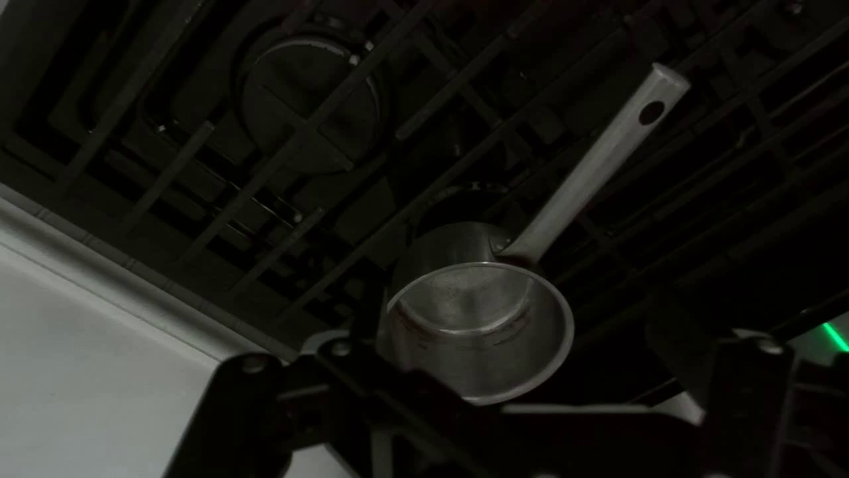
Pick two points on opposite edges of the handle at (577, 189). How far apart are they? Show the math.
Real span ≈ 14.7 cm
Edge pixels: (521, 258), (674, 72)
Span in pixels = √((674 − 521)² + (258 − 72)²) = 241 px
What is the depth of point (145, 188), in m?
0.405
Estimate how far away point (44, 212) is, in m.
0.430
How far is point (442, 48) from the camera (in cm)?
33.2
